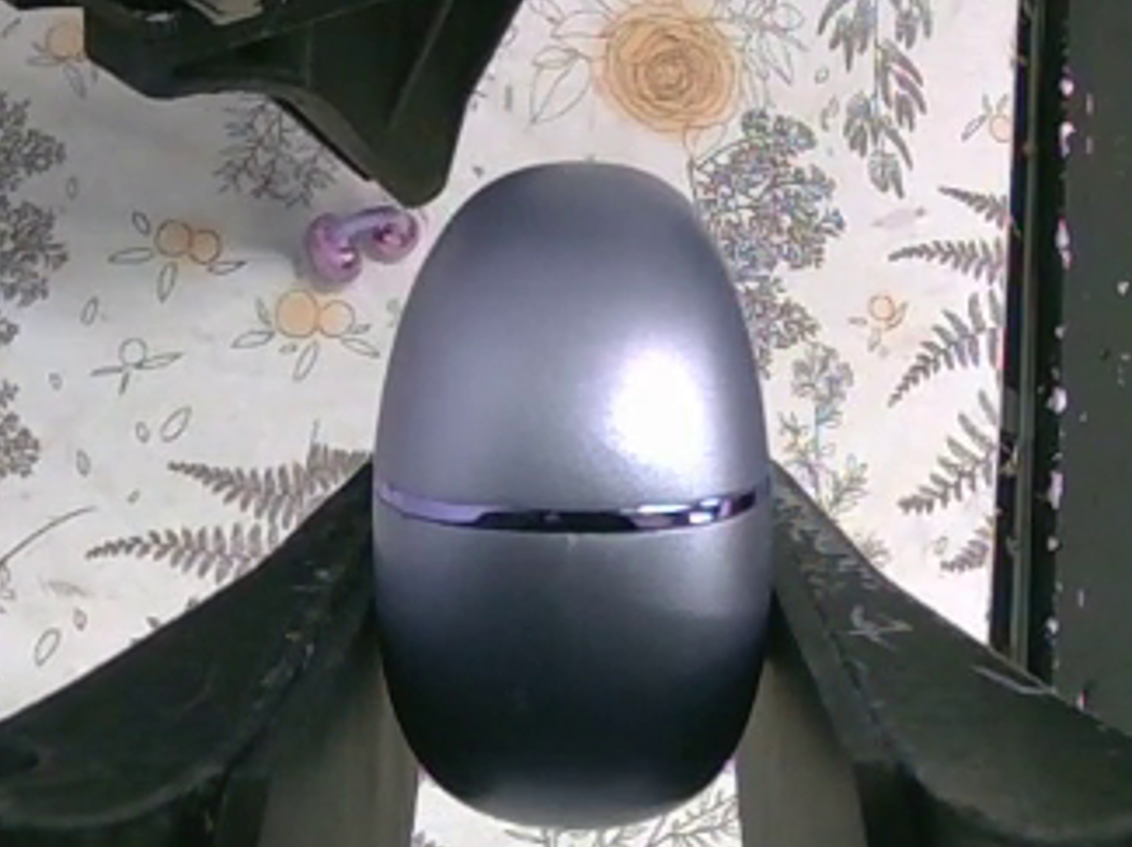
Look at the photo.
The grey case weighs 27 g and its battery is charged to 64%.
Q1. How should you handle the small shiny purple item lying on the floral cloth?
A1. Pick it up gently with a light grip, since it is small and could be damaged by squeezing.

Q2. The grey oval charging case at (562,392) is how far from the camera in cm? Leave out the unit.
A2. 9.6

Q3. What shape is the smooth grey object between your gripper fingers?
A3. A rounded oval, like an egg

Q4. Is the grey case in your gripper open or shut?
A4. Shut

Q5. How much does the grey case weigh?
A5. 27 g

